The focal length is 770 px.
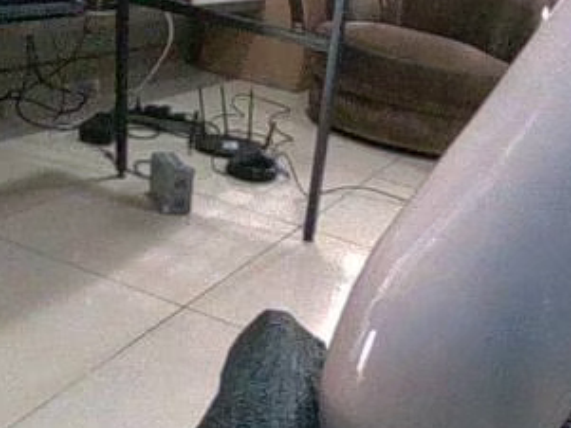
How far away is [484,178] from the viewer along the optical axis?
0.216 ft

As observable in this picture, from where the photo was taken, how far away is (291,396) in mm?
75

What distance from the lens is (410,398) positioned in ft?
0.215

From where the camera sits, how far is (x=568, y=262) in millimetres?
61

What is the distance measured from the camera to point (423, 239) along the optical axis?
0.226 ft

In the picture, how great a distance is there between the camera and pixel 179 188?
1.729m

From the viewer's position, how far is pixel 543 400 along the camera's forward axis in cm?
6.1
